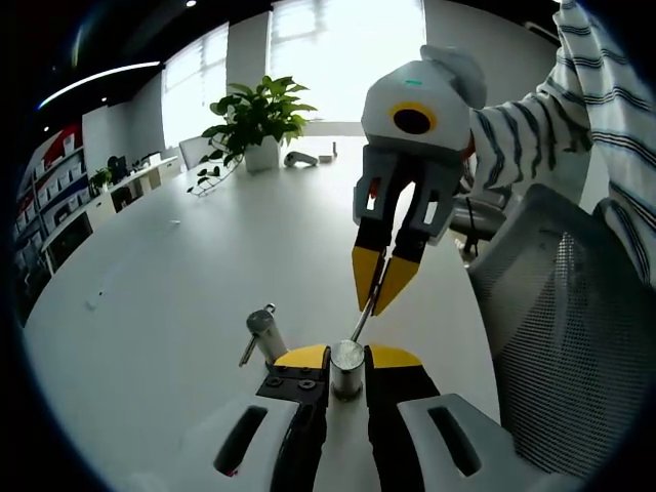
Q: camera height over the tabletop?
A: Approximately 17.9 centimeters.
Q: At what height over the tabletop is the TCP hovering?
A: Approximately 6.5 centimeters.
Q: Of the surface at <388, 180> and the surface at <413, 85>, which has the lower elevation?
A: The surface at <388, 180>.
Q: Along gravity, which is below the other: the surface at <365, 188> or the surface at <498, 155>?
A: The surface at <365, 188>.
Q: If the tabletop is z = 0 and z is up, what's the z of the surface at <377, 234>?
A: Approximately 9.9 centimeters.
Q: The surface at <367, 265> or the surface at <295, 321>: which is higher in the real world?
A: The surface at <367, 265>.
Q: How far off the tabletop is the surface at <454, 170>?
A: Approximately 14.7 centimeters.
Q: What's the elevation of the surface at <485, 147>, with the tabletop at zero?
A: Approximately 16.8 centimeters.
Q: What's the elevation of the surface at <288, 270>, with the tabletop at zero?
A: Approximately 0.0 centimeters.
